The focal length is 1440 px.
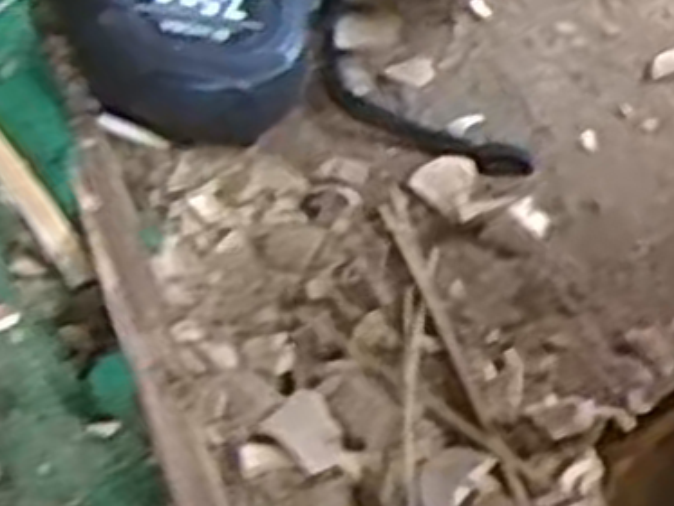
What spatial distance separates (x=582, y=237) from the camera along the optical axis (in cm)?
50.1

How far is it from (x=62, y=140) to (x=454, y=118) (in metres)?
0.14

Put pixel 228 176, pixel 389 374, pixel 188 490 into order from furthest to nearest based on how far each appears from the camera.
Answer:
1. pixel 228 176
2. pixel 389 374
3. pixel 188 490

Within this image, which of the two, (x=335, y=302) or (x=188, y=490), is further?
(x=335, y=302)

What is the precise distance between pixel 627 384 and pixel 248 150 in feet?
0.53

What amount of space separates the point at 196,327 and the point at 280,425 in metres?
0.05

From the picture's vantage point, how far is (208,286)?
490 millimetres

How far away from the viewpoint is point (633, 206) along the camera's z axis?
1.676 feet

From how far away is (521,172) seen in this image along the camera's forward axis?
517 mm

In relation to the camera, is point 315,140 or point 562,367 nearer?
point 562,367

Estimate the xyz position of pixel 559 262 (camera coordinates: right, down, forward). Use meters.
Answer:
(0.076, 0.004, 0.494)

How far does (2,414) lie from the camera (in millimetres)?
432

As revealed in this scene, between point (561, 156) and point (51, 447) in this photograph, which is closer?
point (51, 447)

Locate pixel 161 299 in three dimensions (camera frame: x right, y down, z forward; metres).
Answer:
(-0.057, 0.015, 0.479)

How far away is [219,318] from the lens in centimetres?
48.2

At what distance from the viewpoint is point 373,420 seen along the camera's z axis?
45.9cm

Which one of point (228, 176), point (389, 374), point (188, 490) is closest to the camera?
point (188, 490)

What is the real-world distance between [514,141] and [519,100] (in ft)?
0.08

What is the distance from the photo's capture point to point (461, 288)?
19.33 inches

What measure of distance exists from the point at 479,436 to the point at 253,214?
0.12 meters

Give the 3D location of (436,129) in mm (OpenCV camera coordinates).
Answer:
(37, -46, 534)

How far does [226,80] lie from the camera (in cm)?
50.5
